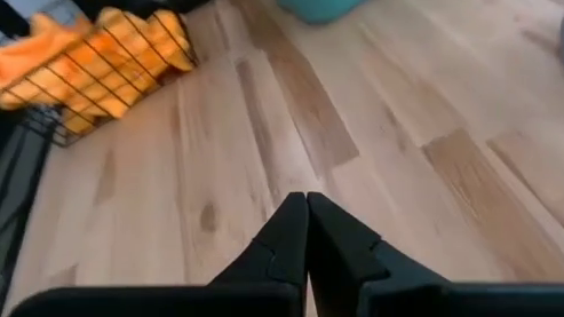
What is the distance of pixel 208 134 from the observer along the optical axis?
0.433 metres

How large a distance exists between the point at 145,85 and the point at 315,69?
0.254 m

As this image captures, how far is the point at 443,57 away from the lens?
0.360 meters

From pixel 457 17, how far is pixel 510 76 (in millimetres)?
100

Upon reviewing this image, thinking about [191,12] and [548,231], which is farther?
[191,12]

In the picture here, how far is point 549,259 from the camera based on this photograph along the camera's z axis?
0.234 meters

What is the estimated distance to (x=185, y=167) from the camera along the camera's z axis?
41.4 cm

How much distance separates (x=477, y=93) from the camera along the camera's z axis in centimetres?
32.3

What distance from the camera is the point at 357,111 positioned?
36.3 centimetres

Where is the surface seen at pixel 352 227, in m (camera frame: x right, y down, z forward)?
(0.015, 0.015, 0.082)

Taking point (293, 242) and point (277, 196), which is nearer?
point (293, 242)

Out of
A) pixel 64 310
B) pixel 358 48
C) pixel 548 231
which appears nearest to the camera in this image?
pixel 64 310

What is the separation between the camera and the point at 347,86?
389 mm

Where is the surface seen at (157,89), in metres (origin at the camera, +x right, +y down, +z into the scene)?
(-0.184, -0.101, 0.541)

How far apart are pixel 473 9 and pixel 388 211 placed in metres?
0.243

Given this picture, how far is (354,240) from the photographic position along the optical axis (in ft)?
0.246

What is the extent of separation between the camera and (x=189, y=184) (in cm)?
39.6

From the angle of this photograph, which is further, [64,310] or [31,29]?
[31,29]

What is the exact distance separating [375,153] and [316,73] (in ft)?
0.448

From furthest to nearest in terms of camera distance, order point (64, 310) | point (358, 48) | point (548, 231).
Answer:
point (358, 48) > point (548, 231) > point (64, 310)

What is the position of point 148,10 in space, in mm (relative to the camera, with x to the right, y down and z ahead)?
(-233, -257, 632)

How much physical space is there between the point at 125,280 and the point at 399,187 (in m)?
0.265

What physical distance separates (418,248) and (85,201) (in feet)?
1.256
